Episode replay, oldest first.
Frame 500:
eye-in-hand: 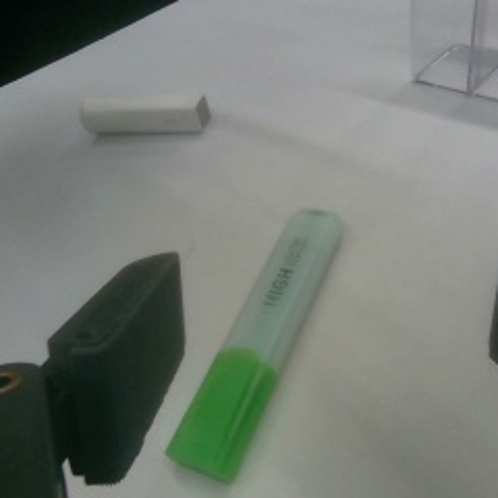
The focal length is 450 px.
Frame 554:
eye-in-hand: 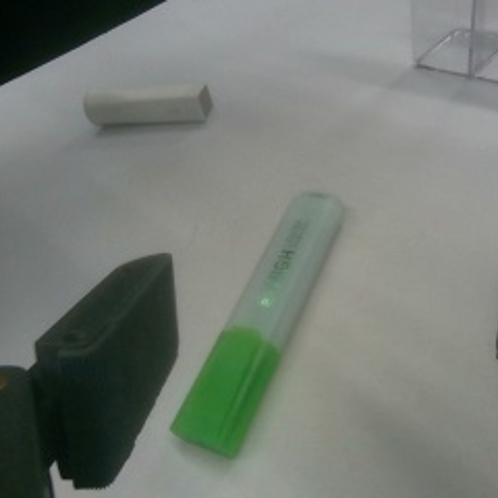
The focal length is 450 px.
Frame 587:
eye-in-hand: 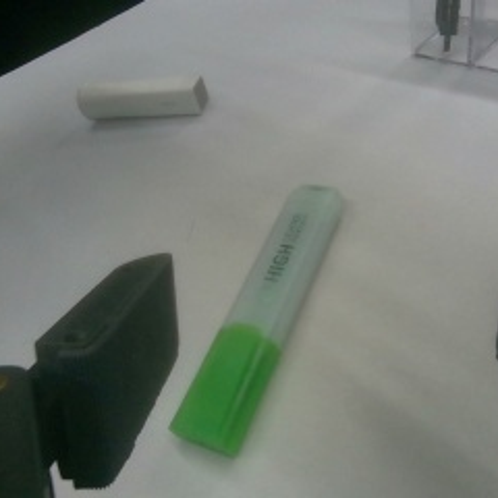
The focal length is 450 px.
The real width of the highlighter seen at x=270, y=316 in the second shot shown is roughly 2.3 centimeters.
